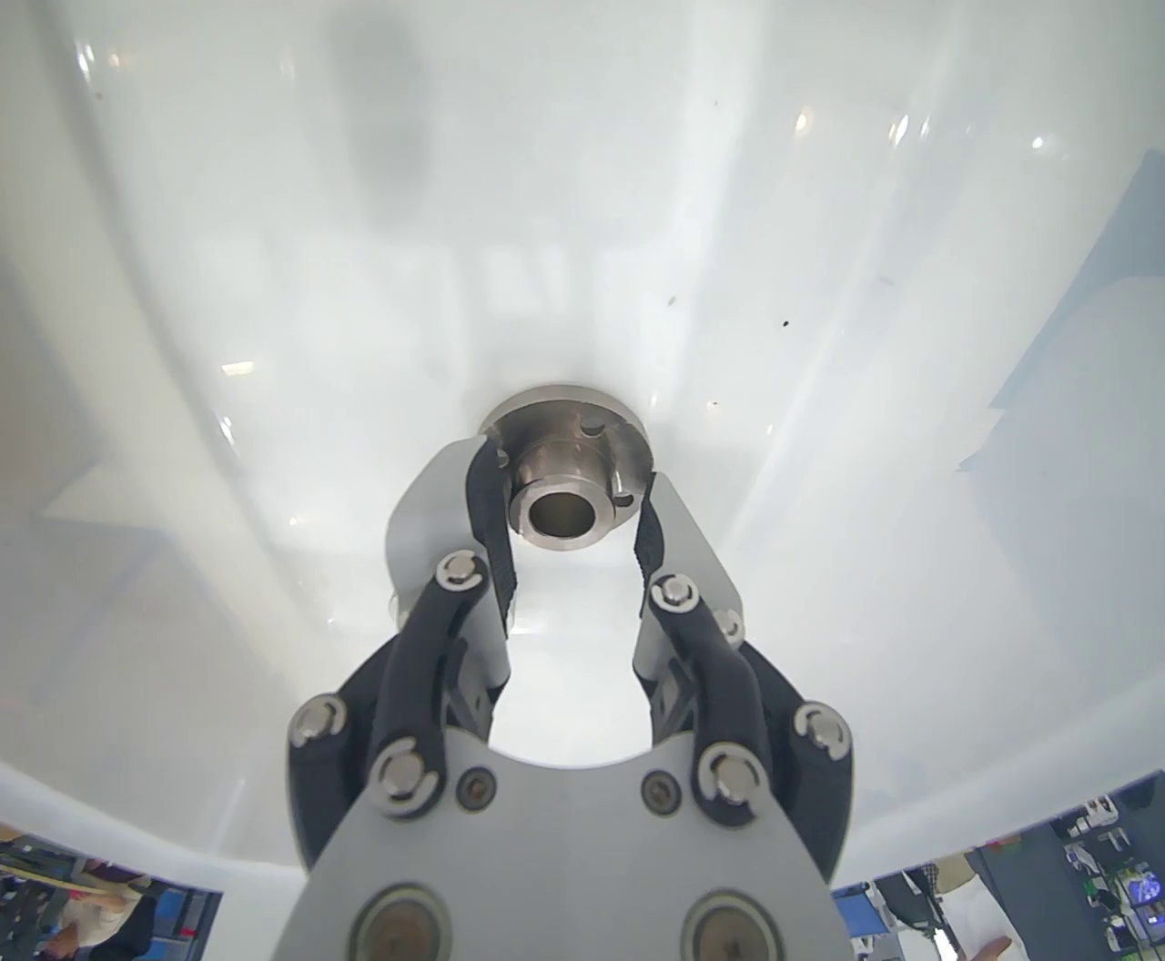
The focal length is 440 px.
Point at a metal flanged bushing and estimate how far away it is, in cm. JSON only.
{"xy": [563, 478], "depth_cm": 11.9}
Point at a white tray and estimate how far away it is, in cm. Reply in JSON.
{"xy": [818, 274], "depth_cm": 10.2}
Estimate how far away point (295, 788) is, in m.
0.062
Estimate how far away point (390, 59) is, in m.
0.078
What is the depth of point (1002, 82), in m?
0.075
